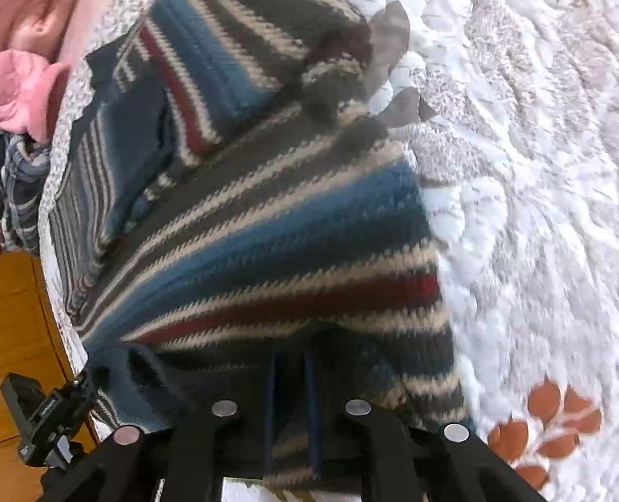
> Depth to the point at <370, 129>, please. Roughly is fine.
Approximately 11 centimetres.
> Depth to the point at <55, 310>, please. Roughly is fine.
Approximately 57 centimetres.
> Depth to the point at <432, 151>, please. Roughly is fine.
Approximately 11 centimetres.
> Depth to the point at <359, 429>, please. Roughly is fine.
Approximately 7 centimetres.
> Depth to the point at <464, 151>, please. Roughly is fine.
Approximately 10 centimetres.
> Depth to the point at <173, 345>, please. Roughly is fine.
Approximately 22 centimetres.
